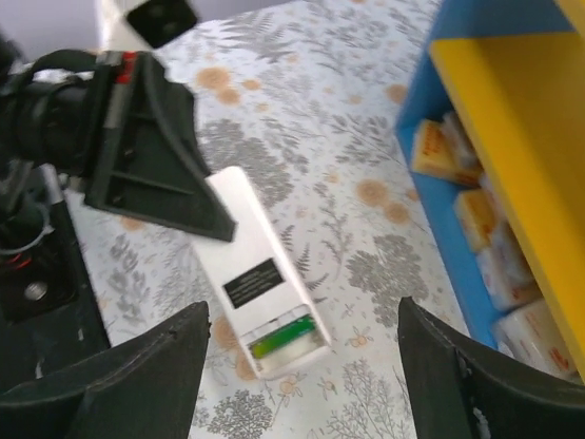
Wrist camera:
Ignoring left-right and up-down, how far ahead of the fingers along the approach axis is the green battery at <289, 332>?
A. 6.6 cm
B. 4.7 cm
B.
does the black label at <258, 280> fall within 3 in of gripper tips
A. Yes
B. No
B.
